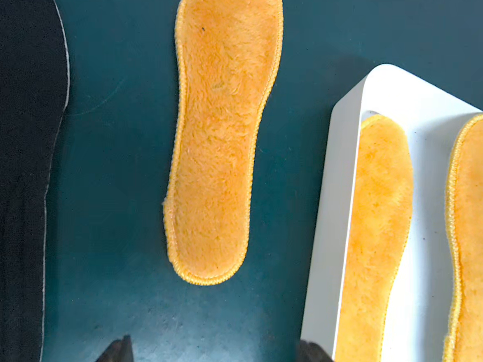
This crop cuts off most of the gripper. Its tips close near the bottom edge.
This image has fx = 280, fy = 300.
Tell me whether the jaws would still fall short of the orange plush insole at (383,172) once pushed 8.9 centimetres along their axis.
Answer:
Yes.
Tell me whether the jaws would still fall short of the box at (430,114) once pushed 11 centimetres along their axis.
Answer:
Yes.
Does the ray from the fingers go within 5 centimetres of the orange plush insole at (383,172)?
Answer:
No.
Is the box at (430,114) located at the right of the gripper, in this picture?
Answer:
Yes.
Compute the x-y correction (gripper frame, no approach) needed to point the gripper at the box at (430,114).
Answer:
Right 17.7 centimetres, up 4.6 centimetres.
